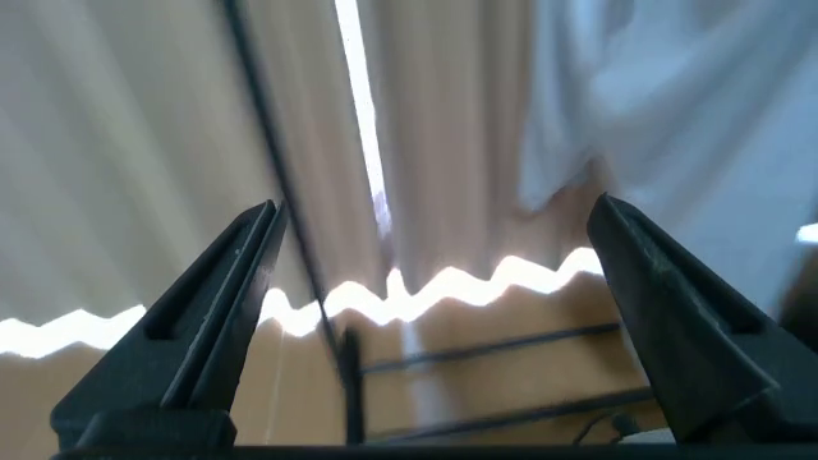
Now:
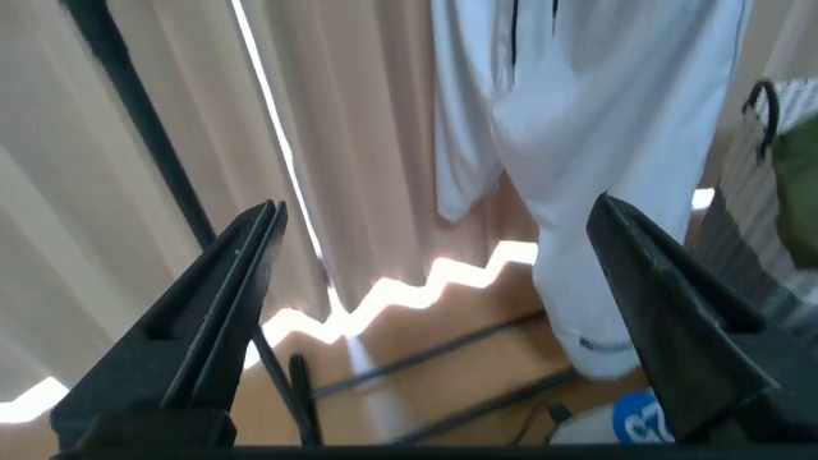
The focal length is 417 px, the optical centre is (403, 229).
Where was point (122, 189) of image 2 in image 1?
[215, 143]
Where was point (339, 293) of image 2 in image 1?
[403, 274]
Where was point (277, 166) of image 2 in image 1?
[358, 135]
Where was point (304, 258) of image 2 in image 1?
[368, 237]
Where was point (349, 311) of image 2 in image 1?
[411, 293]
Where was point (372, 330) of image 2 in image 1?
[427, 318]
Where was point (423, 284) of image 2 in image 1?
[488, 278]
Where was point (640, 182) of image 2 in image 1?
[759, 159]
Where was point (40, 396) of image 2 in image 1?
[125, 328]
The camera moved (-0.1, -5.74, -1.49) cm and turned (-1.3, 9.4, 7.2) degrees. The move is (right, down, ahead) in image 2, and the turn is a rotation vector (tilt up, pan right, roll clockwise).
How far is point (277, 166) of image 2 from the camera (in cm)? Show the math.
Match in image 1: (358, 135)
Lens distortion: small
Corrected for the turn = (358, 135) rotated by (1.3, -9.4, -7.2) degrees = (274, 133)
Parallax in y = 133 - 166 = -33 px
Pixels from centre = 133 - 229 = -96 px
Depth = (focal length * move down - pixels from centre * move ahead) / parallax = (417 * (-5.74) - (-96) * (-1.49)) / (-33) = (-2393.58 - 143.04) / (-33) = -2536.62 / (-33) = 76.9 cm
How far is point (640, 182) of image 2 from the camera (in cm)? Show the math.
Match in image 1: (759, 159)
Lens distortion: small
Corrected for the turn = (759, 159) rotated by (1.3, -9.4, -7.2) degrees = (646, 122)
Parallax in y = 122 - 182 = -60 px
Pixels from centre = 122 - 229 = -107 px
Depth = (focal length * move down - pixels from centre * move ahead) / parallax = (417 * (-5.74) - (-107) * (-1.49)) / (-60) = (-2393.58 - 159.43) / (-60) = -2553.01 / (-60) = 42.6 cm
